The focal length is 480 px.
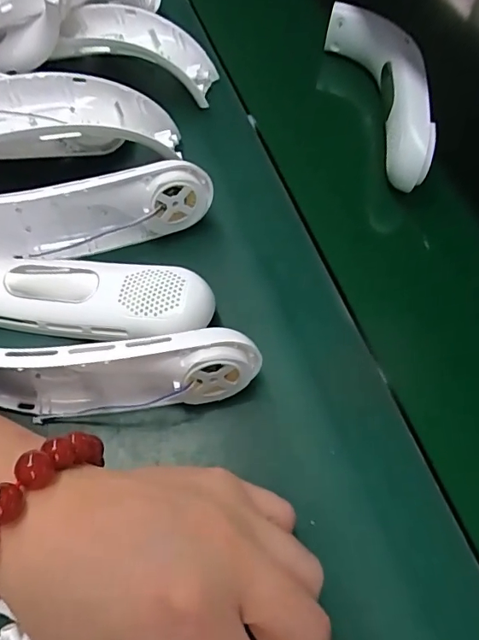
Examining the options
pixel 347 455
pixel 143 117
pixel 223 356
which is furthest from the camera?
pixel 143 117

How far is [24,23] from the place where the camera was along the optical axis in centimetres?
39.1

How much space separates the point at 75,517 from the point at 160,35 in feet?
1.242

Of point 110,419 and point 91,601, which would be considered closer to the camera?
point 91,601

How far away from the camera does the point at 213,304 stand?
0.968ft

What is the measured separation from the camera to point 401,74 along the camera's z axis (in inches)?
15.20

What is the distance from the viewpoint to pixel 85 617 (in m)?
0.145

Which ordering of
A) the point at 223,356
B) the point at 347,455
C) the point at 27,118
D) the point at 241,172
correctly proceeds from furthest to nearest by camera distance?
1. the point at 241,172
2. the point at 27,118
3. the point at 347,455
4. the point at 223,356

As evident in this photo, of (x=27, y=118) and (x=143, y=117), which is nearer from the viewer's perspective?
(x=27, y=118)

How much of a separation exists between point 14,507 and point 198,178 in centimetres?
22.5

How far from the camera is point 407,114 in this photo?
0.370 m

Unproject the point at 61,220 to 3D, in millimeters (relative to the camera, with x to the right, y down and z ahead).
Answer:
(-117, -65, 311)

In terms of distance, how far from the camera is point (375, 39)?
1.404 feet

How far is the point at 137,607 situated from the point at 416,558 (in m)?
0.159

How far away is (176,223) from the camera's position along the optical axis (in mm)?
330

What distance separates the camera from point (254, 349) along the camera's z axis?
10.23 inches

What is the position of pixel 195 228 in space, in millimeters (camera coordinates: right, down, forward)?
(-32, -67, 351)

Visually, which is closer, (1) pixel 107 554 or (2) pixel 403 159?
(1) pixel 107 554

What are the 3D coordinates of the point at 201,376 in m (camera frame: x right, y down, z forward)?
(-0.020, 0.030, 0.252)

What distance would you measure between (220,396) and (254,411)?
0.026m

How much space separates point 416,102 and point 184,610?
0.369m

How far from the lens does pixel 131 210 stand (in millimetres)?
310

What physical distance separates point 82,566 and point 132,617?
23 mm
